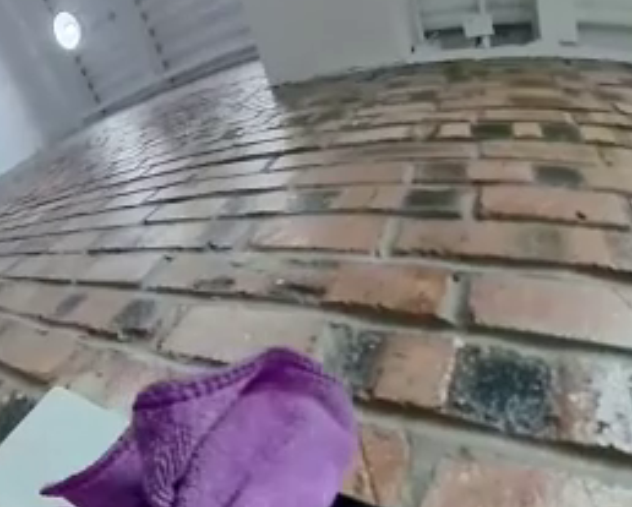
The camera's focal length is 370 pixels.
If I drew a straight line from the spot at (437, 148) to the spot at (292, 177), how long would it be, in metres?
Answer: Approximately 0.160 m
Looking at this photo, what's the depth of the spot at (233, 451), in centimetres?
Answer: Approximately 8.5 cm
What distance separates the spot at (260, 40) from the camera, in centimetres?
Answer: Approximately 107.3 cm
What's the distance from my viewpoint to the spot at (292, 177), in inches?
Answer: Approximately 17.1 in
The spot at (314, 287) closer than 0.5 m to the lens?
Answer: Yes
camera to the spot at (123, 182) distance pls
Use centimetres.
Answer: Approximately 67.2 cm
